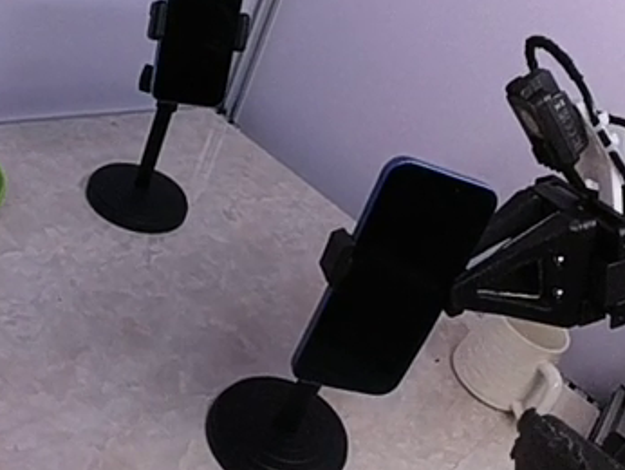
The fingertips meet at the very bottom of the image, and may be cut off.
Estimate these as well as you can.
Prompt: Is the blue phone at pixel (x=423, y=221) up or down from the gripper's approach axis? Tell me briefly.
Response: It's down in the gripper's frame.

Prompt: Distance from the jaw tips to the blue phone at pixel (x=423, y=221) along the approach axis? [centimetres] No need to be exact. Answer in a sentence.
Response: The gripper's remaining advance to be level with the blue phone at pixel (x=423, y=221) is 21 cm.

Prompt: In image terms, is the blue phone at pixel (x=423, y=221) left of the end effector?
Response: No.

